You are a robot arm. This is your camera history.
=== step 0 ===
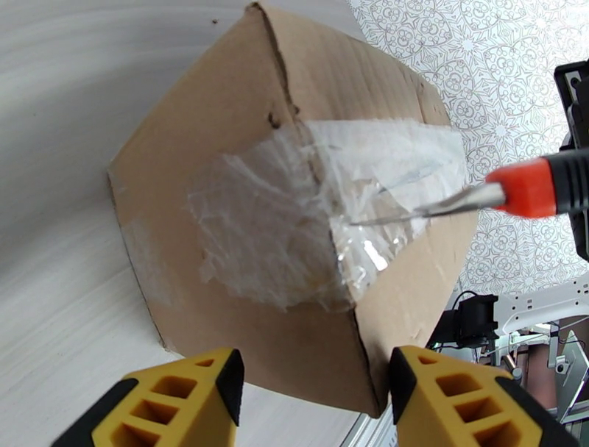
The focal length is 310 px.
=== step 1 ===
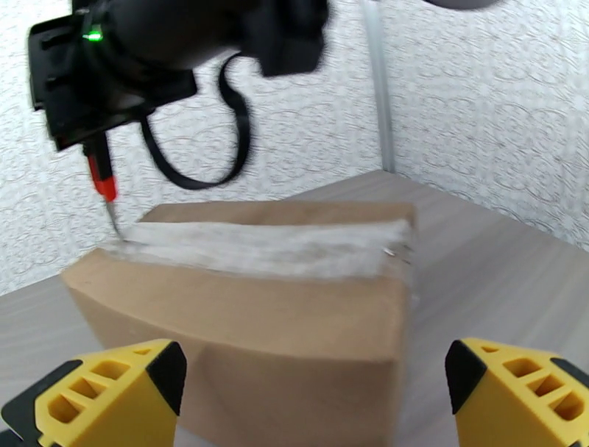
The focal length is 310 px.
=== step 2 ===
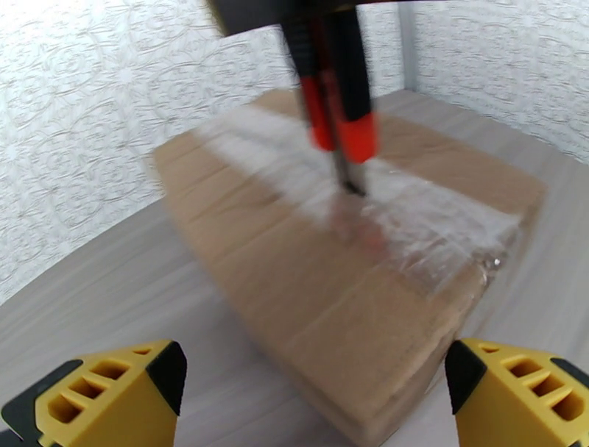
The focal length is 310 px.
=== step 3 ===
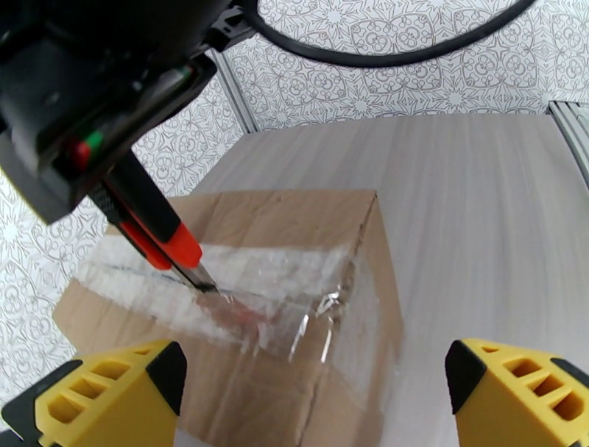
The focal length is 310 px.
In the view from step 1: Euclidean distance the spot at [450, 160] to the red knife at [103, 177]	655 millimeters
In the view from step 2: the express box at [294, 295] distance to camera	104 millimeters
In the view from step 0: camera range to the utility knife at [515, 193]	58 millimeters
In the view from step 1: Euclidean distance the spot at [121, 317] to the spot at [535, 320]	370 millimeters
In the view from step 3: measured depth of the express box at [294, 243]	153 millimeters
